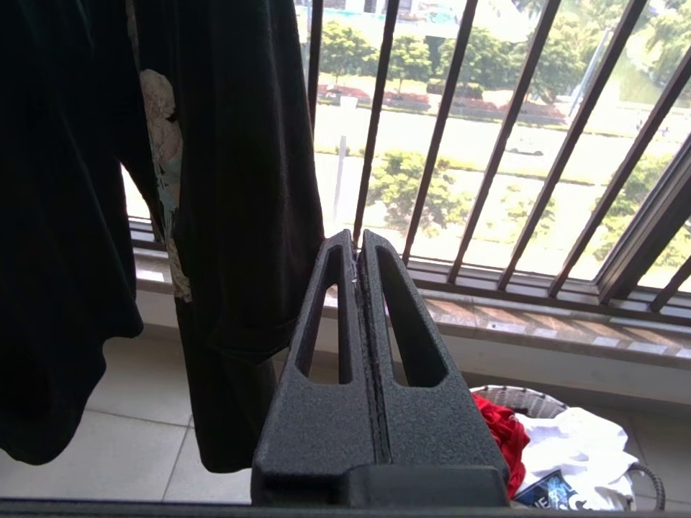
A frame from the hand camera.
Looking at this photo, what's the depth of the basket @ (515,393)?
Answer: 0.992 m from the camera.
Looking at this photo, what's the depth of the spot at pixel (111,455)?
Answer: 1.109 m from the camera.
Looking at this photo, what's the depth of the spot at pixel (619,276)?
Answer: 1.170 m from the camera.
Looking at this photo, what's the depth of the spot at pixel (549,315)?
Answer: 1.218 m from the camera.
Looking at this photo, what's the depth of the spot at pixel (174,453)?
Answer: 1.132 m from the camera.
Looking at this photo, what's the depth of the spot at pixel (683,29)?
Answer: 0.811 m from the camera.
